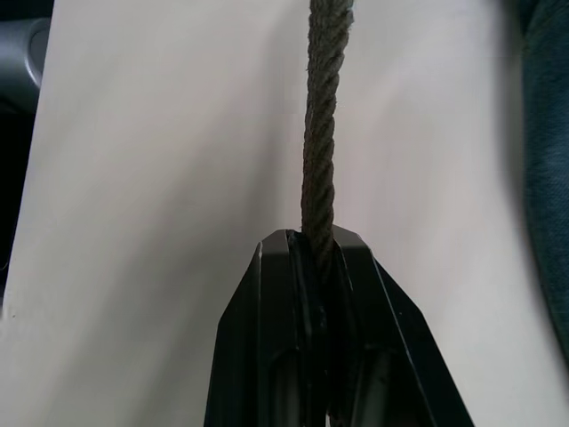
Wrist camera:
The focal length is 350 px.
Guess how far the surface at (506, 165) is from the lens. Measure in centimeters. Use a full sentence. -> The surface at (506, 165) lies at roughly 13.8 centimeters from the camera.
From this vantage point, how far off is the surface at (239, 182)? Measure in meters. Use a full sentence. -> The range from the camera to the surface at (239, 182) is 0.129 meters.
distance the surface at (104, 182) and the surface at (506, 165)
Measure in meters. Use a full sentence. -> Taking depth into account, the surface at (104, 182) and the surface at (506, 165) are 0.158 meters apart.
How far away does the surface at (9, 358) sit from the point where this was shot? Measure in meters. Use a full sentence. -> Along the camera's viewing axis, the surface at (9, 358) is 0.114 meters out.
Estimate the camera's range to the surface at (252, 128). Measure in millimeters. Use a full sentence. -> Along the camera's viewing axis, the surface at (252, 128) is 133 millimeters out.
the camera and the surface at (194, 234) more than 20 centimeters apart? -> no
